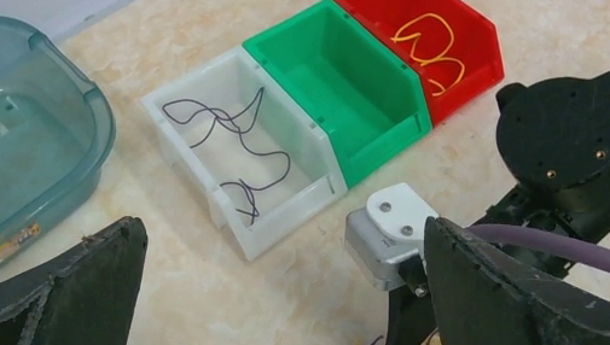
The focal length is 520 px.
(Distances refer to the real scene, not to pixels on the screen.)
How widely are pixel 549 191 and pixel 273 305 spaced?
0.297 metres

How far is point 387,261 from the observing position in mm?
258

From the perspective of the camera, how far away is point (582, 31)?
69.2 cm

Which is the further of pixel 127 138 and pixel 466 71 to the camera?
pixel 466 71

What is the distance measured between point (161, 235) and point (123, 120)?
15.0 centimetres

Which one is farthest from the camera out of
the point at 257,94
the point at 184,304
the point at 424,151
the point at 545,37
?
the point at 545,37

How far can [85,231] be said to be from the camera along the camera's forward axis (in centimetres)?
50.5

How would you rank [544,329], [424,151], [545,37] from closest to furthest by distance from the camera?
[544,329]
[424,151]
[545,37]

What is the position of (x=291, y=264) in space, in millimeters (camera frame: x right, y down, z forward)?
(-13, 89, 505)

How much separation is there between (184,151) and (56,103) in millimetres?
191

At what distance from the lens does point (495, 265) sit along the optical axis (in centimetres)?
10.7

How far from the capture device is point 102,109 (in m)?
0.482

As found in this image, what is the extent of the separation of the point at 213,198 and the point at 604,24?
0.583 metres

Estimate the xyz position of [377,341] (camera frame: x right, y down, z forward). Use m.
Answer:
(0.065, 0.153, 0.475)

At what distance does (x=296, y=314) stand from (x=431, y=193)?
0.192 m

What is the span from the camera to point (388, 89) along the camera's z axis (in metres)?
0.562

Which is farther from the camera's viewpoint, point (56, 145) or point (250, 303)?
point (56, 145)

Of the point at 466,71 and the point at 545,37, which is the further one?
the point at 545,37

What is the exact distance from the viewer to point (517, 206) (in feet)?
1.013

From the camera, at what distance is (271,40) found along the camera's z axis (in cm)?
54.9

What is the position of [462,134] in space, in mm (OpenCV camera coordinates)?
(176, -43, 595)

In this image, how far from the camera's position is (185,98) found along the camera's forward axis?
521 millimetres

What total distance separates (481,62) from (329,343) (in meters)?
0.354
